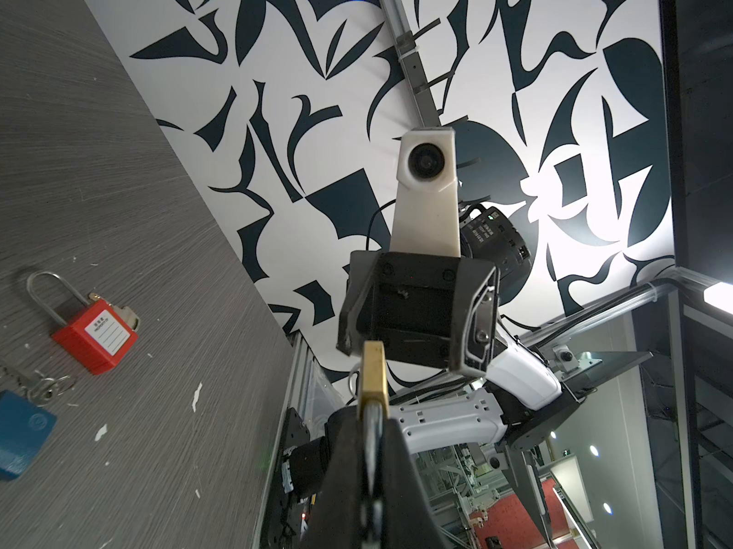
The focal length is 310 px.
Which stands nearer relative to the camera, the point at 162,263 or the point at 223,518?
the point at 223,518

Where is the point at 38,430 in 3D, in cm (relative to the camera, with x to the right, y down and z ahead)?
(-21.0, 9.3, 20.1)

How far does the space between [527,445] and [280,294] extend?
0.53 metres

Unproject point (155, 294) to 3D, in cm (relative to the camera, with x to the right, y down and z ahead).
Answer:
(-24.5, 2.1, 35.8)

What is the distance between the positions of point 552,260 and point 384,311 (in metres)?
0.68

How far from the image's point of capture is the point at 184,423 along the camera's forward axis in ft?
1.08

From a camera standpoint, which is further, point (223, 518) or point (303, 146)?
point (303, 146)

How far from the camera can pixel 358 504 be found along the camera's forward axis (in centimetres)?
6.5

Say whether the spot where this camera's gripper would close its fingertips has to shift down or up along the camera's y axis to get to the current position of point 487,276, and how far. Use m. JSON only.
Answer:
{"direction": "up", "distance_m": 0.047}

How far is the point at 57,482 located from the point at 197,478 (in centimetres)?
12.9

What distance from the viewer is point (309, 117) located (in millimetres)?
582

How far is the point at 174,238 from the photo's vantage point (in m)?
0.43

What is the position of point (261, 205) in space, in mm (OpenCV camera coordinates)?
(-216, -135, 631)

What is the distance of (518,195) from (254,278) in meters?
0.61

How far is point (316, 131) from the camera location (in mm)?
591

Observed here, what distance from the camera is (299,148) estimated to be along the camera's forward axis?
0.60 meters

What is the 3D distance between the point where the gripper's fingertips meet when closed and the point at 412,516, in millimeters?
37

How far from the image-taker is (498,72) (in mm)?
579

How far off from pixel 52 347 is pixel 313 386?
0.50 meters

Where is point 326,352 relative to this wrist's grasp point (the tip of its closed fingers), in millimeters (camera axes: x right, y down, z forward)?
(-98, 133, 675)

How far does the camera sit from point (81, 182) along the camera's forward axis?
319 millimetres

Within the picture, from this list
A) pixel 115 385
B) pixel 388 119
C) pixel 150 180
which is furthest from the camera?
pixel 388 119

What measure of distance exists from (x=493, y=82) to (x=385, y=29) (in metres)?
0.23

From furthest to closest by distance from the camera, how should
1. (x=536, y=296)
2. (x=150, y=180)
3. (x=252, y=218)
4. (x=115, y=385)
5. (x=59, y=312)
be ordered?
(x=536, y=296) > (x=252, y=218) > (x=150, y=180) > (x=115, y=385) > (x=59, y=312)

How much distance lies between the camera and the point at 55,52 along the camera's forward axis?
0.35 metres

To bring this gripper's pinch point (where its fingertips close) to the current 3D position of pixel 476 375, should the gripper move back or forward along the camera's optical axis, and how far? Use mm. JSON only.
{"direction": "forward", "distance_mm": 87}

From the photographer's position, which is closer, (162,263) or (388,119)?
(162,263)
